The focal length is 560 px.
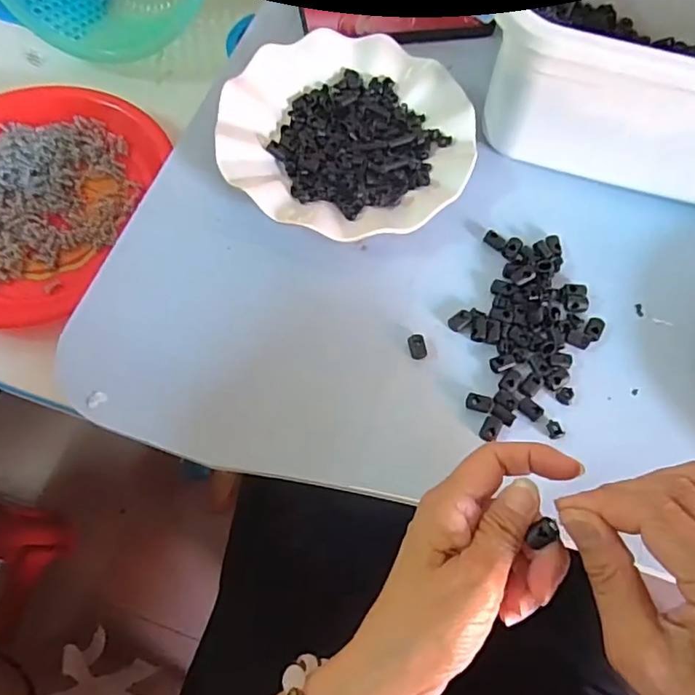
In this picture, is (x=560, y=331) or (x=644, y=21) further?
(x=644, y=21)

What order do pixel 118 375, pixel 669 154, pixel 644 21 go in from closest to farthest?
pixel 118 375 < pixel 669 154 < pixel 644 21

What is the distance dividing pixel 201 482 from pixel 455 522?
0.76 m

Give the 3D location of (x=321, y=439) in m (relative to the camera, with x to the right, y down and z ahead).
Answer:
(-0.016, 0.056, 0.346)

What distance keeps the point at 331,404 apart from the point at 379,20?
32.6 centimetres

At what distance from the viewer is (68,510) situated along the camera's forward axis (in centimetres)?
97.8

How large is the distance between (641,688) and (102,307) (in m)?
0.35

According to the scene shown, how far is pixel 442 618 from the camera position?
24.1cm

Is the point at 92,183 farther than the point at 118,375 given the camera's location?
Yes

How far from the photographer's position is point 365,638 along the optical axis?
25.4cm

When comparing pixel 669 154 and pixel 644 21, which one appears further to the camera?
pixel 644 21

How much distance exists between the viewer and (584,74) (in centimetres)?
34.0

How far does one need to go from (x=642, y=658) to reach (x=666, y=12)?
46.5cm

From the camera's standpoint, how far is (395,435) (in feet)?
1.15

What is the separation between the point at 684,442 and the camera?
347mm

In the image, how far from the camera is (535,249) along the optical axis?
0.40 meters

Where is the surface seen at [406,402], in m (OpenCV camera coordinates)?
(0.037, 0.035, 0.357)

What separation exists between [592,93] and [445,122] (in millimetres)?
106

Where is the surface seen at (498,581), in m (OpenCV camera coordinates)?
(0.067, 0.103, 0.249)

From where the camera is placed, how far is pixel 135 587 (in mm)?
950

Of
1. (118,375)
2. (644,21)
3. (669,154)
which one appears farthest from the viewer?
(644,21)

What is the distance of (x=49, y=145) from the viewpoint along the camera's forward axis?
0.48 m

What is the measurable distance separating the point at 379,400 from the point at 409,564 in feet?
0.39
